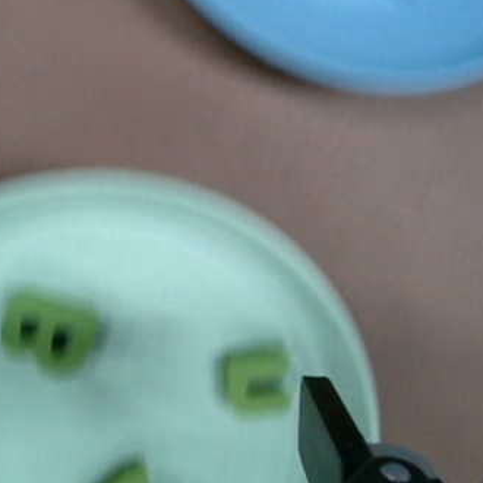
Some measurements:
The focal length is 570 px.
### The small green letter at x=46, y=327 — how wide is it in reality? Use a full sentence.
The real-world width of the small green letter at x=46, y=327 is close to 22 mm.

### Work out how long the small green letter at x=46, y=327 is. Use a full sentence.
The length of the small green letter at x=46, y=327 is about 30 mm.

